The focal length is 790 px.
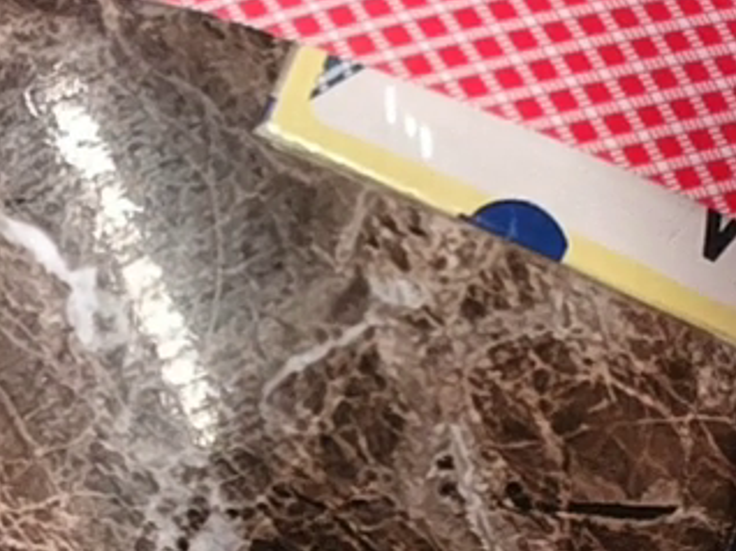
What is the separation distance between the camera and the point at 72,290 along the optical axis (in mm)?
113

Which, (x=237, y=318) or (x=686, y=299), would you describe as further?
(x=237, y=318)

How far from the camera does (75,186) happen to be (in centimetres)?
11.1

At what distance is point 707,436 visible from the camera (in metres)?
0.109

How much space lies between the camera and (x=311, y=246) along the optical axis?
0.360 feet

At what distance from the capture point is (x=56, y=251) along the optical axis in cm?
11.3

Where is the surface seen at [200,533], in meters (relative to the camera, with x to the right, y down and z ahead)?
(-0.026, 0.040, 0.116)

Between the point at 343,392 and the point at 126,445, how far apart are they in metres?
0.035

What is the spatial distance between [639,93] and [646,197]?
0.065ft

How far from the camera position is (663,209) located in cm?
8.6

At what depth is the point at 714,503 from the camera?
0.110m

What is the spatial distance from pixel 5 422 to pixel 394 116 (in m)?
0.079

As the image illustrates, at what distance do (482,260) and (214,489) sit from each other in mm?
52

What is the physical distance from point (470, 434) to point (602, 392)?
0.065 ft

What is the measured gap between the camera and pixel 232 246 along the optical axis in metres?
0.111

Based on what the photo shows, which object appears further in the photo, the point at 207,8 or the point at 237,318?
the point at 237,318

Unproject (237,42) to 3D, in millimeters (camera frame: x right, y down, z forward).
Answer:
(-18, -33, 107)

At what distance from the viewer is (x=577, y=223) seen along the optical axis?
0.286ft

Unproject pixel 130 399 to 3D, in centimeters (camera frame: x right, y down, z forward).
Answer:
(-3.5, 1.8, 11.4)

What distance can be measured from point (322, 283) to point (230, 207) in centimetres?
1.7

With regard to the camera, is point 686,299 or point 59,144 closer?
point 686,299
